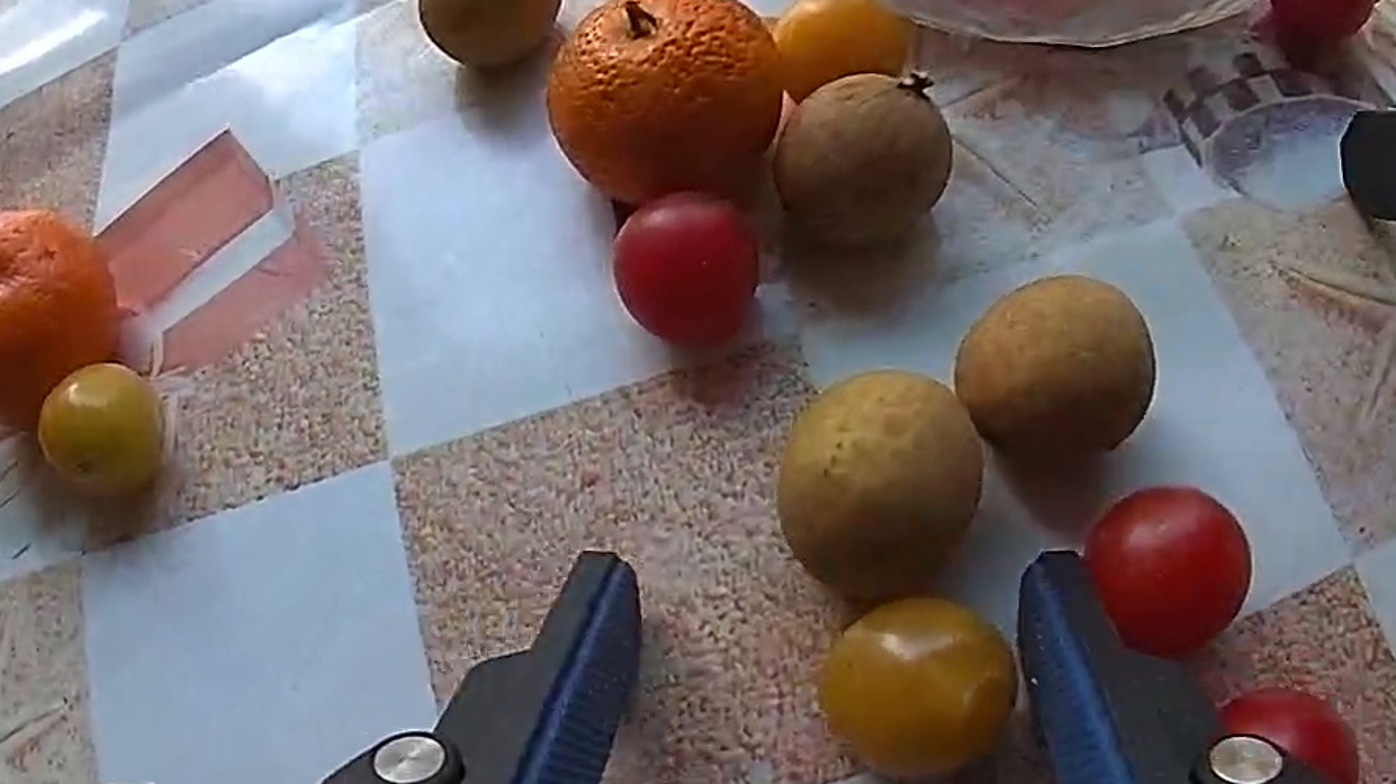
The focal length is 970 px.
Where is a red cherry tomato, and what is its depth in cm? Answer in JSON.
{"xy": [683, 263], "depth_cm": 13.1}
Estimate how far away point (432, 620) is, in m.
0.124
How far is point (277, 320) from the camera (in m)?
0.147
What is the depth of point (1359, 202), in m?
0.150
